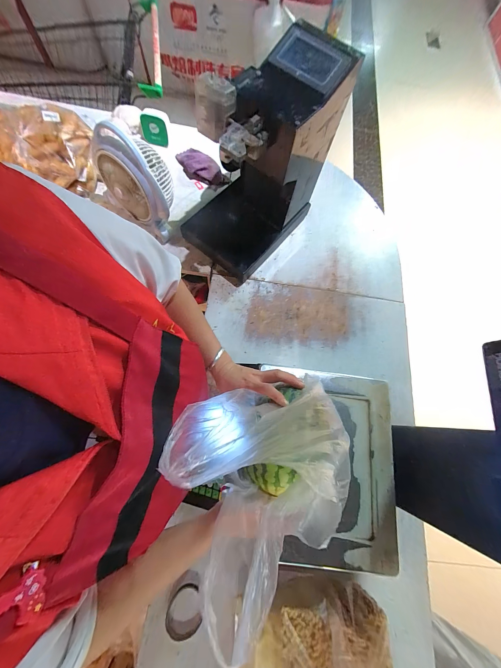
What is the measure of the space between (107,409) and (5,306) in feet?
0.336

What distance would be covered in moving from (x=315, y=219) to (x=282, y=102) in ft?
1.459

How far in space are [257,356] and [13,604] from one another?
0.581 metres

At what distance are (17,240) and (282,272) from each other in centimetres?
68.5

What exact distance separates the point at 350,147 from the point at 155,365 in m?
1.626

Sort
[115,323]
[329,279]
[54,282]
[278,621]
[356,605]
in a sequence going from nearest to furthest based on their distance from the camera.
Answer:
[54,282] < [115,323] < [278,621] < [356,605] < [329,279]

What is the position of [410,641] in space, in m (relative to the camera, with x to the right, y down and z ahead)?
(0.355, 0.683, 0.546)

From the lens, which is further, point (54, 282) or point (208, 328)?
point (208, 328)

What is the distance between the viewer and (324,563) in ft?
1.442

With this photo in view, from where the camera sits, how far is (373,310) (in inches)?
30.20

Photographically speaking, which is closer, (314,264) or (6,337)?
(6,337)

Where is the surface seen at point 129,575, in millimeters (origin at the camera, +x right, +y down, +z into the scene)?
(-159, 318, 323)

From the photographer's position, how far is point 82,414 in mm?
205

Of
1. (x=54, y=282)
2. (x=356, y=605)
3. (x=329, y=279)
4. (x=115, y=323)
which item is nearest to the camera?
(x=54, y=282)

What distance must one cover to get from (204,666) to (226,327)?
2.372 ft

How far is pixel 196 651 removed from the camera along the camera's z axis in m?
0.493

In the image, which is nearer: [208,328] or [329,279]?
[208,328]

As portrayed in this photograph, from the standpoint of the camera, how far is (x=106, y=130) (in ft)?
1.900

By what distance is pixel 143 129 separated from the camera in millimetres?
873

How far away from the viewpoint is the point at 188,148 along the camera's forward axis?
90.6 centimetres

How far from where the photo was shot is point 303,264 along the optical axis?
0.806 metres

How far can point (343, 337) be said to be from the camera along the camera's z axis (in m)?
0.737

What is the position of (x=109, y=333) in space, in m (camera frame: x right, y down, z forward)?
(-0.132, -0.001, 0.231)
